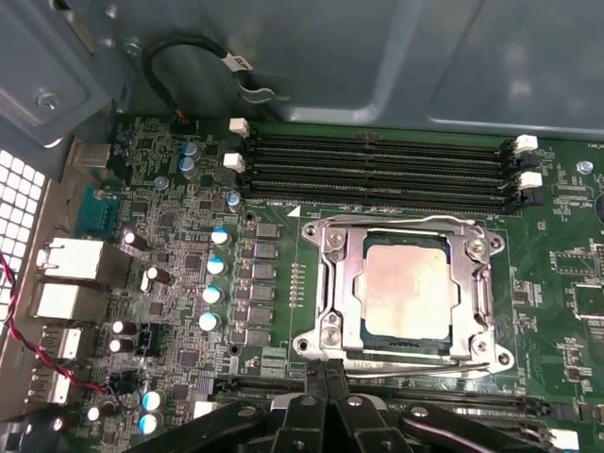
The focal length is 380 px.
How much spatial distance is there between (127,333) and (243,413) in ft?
0.31

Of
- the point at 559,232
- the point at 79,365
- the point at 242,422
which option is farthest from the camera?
the point at 559,232

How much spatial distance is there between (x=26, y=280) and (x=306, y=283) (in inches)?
4.72

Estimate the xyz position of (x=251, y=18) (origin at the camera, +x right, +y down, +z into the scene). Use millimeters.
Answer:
(-20, -85, 149)

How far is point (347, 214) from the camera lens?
19.5 cm

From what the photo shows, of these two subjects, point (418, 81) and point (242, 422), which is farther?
point (418, 81)

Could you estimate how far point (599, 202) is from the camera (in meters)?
0.19

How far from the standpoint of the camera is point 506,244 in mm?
190

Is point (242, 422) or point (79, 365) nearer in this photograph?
point (242, 422)

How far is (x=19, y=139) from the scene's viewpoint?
14.5 cm

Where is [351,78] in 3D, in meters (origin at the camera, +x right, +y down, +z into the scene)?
(0.025, -0.073, 0.180)

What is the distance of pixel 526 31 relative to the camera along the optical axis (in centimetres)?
14.2

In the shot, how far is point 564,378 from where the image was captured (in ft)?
0.56

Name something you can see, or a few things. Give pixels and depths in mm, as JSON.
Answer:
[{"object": "motherboard", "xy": [159, 310], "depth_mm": 181}, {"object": "cpu", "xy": [406, 289], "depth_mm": 175}]

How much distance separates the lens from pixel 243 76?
0.18 m

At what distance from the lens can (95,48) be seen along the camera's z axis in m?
0.14

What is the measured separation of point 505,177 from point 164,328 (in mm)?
188

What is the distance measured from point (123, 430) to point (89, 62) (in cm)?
15.6
